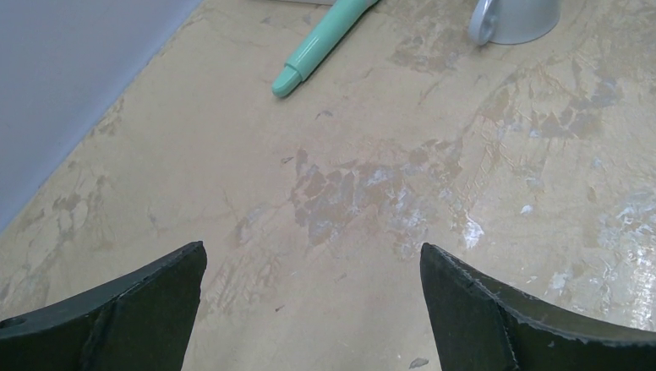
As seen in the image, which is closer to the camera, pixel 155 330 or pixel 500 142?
pixel 155 330

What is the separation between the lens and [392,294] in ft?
0.96

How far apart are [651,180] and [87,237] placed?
1.872ft

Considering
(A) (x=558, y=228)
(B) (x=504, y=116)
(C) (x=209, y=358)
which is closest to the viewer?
(A) (x=558, y=228)

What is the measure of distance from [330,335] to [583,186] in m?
0.24

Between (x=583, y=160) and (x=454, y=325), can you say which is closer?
(x=454, y=325)

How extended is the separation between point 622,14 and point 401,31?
8.71 inches

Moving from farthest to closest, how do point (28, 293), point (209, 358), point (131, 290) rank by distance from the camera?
point (28, 293) → point (209, 358) → point (131, 290)

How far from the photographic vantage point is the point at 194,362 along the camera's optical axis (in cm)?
31.8

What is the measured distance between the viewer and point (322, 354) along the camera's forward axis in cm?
28.8

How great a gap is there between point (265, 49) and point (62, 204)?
1.139 feet

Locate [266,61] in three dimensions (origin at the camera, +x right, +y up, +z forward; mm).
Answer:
(-84, 170, 501)

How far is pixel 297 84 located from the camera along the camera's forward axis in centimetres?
44.9

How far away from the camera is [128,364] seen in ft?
0.29

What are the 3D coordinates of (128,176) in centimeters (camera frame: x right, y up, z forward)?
(-25.9, 1.2, 47.2)

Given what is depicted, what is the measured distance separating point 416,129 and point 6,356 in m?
0.35

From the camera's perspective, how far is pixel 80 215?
464 millimetres

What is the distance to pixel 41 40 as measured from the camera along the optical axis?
50.6cm

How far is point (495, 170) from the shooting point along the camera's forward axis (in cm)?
31.8

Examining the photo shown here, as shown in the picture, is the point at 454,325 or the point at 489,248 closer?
the point at 454,325

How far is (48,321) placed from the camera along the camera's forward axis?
0.07 meters

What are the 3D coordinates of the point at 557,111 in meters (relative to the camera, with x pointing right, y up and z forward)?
(0.209, 0.067, 0.327)

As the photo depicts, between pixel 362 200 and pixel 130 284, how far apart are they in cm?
26.3
